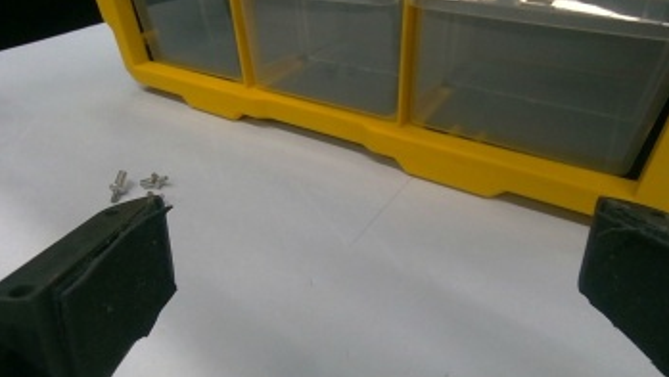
### How far does the camera sit from the point at (273,43) in m? A rough figure will do.
0.27 metres

### Between the point at (319,60) and the point at (299,366), what's closest to the camera?
the point at (299,366)

### If I drew a straight line from the point at (625,190) to the point at (319,60), how long would it be in m? A rough figure will do.
0.18 metres

### How much distance separates the camera from the point at (476,299) in m? A rough figure will do.
0.18 metres

### Distance of the point at (600,318) from the lens in m? A rough figure will do.
0.17 metres

